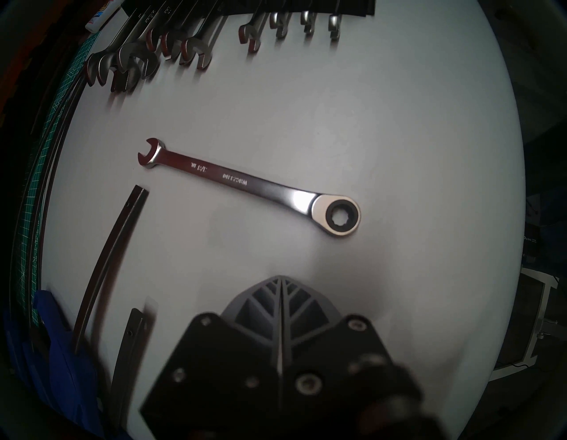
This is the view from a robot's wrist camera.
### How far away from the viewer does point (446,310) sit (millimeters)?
Roughly 102 millimeters

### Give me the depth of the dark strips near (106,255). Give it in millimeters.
Roughly 137 millimeters

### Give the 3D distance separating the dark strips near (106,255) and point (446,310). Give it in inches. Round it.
Roughly 9 inches

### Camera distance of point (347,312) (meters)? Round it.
Roughly 0.11 meters

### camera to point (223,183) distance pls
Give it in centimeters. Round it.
Roughly 13 centimeters

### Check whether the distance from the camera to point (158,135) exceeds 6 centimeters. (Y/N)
Y

